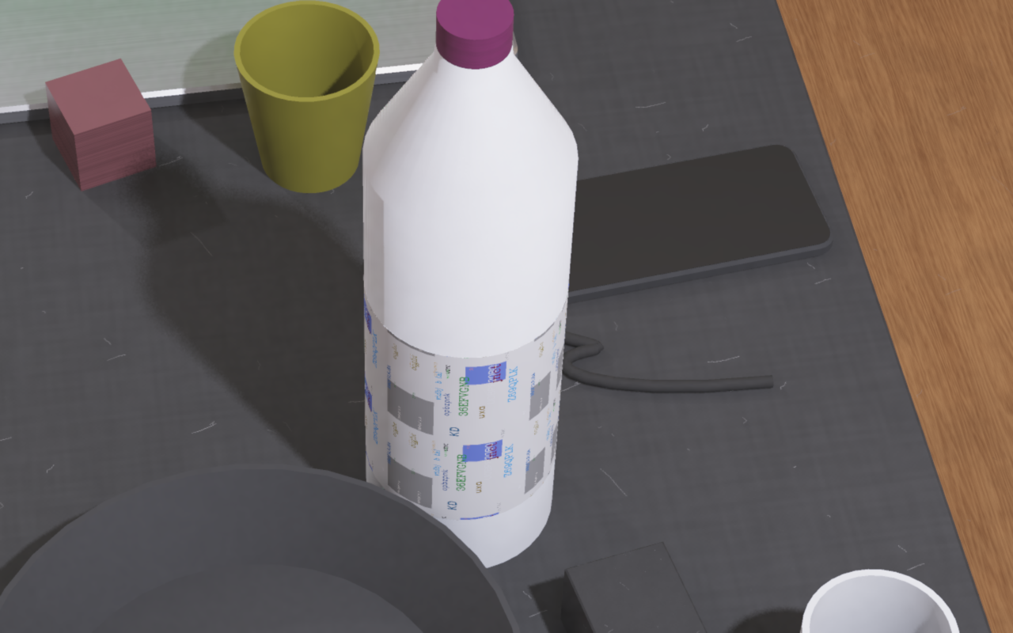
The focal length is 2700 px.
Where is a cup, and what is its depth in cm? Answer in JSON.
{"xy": [308, 67], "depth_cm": 140.7}
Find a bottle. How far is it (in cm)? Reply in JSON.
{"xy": [468, 285], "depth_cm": 109.7}
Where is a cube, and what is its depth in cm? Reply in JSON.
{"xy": [100, 124], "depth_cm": 137.1}
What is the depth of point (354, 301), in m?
1.35
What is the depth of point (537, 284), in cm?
111.3
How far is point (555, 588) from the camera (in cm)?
124.5
